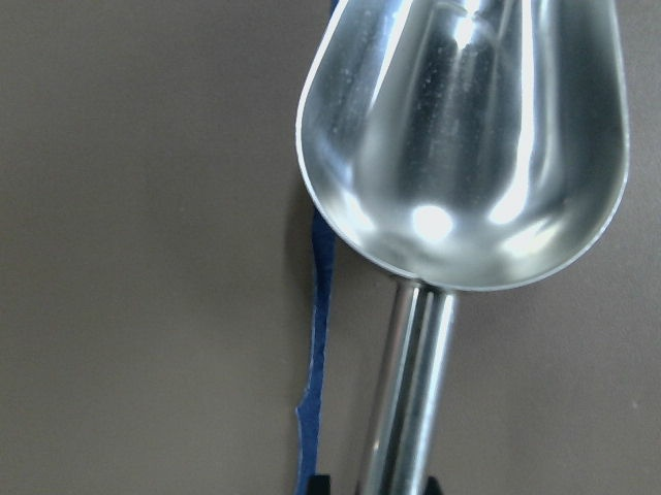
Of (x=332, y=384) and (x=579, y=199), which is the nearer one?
(x=579, y=199)

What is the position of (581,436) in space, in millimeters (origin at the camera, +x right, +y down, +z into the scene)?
(95, 72, 180)

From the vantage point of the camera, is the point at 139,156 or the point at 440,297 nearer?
the point at 440,297

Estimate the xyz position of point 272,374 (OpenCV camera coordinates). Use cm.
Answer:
(-2.3, 5.0, 18.6)

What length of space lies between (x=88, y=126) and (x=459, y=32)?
14.8cm

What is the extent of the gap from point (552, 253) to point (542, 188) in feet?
0.082

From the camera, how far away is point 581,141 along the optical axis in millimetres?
162

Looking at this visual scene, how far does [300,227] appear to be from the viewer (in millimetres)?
186

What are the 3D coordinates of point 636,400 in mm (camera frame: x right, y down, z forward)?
(115, 59, 180)

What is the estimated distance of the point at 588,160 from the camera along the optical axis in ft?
0.521

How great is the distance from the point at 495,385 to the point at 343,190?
0.310ft

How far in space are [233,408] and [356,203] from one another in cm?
9.3

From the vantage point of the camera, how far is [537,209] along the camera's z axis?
0.161 metres

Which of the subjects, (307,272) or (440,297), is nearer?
(440,297)

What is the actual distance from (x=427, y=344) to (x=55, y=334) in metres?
0.145

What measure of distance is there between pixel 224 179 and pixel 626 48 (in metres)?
0.163

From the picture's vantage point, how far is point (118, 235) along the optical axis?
18.9cm

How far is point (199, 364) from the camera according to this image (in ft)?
0.613

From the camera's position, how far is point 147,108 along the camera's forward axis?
0.189 m

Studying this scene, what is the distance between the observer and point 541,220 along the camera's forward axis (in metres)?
0.159

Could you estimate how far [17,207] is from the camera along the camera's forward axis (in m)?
0.191
